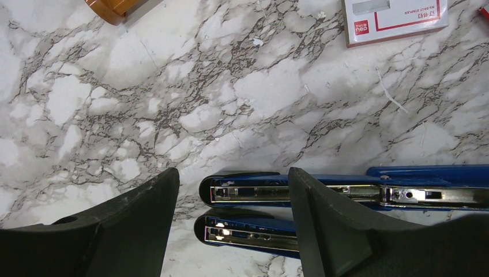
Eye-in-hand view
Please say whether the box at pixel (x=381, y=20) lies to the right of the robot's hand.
Yes
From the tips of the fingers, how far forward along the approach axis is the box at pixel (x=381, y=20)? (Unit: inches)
4.1in
